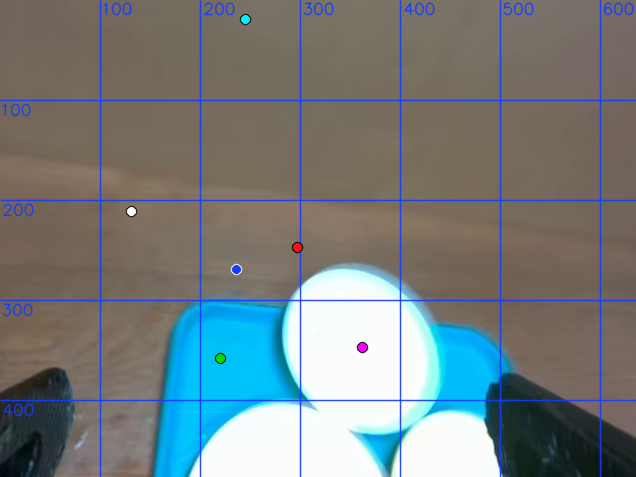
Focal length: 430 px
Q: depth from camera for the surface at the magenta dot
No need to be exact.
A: about 50 centimetres
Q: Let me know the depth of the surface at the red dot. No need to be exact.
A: about 58 centimetres
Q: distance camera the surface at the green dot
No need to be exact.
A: about 44 centimetres
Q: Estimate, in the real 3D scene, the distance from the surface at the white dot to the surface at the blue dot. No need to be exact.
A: about 15 centimetres
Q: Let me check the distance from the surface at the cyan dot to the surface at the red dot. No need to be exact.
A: about 28 centimetres
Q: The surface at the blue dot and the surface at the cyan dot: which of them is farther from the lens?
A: the surface at the blue dot
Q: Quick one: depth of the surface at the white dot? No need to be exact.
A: about 52 centimetres
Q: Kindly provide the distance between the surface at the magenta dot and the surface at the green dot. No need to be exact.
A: about 16 centimetres
